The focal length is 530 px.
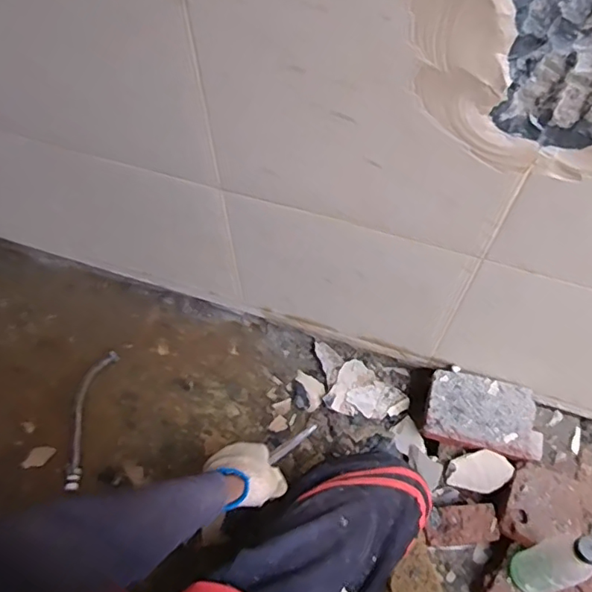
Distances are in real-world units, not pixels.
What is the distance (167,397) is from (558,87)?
740 mm

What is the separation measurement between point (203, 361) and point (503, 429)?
19.95 inches

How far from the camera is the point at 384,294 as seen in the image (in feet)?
2.462

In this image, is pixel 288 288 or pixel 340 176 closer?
pixel 340 176

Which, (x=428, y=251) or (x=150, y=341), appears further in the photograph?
(x=150, y=341)

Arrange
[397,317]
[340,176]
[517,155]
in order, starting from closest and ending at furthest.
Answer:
[517,155], [340,176], [397,317]

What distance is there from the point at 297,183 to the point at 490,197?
214mm

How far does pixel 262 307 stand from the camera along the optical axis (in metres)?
0.884

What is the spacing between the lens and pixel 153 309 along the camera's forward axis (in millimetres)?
975

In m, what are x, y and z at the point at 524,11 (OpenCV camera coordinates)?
(0.167, -0.208, 0.386)

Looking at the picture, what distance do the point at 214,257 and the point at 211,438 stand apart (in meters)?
0.300

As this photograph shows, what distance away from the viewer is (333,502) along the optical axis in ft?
2.108

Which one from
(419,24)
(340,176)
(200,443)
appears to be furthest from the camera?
(200,443)

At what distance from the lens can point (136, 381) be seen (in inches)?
36.37

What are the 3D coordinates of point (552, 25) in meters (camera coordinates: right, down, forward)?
(0.190, -0.200, 0.391)

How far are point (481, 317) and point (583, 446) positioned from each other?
1.039 feet

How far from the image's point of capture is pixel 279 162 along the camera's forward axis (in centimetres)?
59.2

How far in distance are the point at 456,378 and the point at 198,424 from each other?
43.2 cm

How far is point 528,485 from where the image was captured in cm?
75.7

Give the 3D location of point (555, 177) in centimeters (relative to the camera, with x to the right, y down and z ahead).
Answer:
(23.8, -10.9, 48.4)

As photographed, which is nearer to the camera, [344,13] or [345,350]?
[344,13]

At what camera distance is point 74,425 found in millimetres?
871

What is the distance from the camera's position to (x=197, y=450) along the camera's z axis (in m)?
0.867
